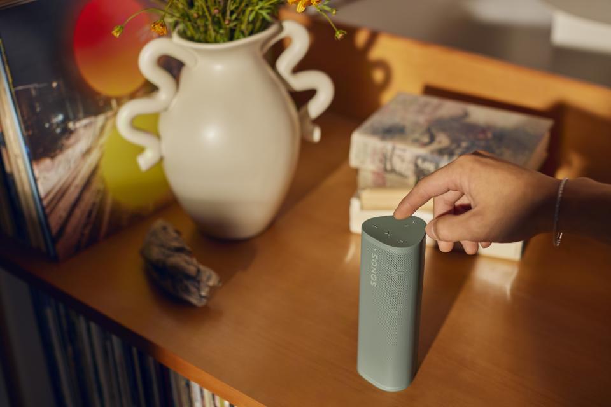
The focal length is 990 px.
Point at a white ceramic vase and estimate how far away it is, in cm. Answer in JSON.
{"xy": [228, 126], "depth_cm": 107.8}
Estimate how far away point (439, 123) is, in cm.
124.5
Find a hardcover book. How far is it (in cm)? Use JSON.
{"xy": [443, 137], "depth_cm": 121.1}
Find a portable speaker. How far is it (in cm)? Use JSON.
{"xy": [390, 300], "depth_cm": 93.4}
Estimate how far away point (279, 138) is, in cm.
110.7
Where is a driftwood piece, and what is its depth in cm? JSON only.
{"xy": [176, 265], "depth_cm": 108.2}
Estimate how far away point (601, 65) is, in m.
1.376
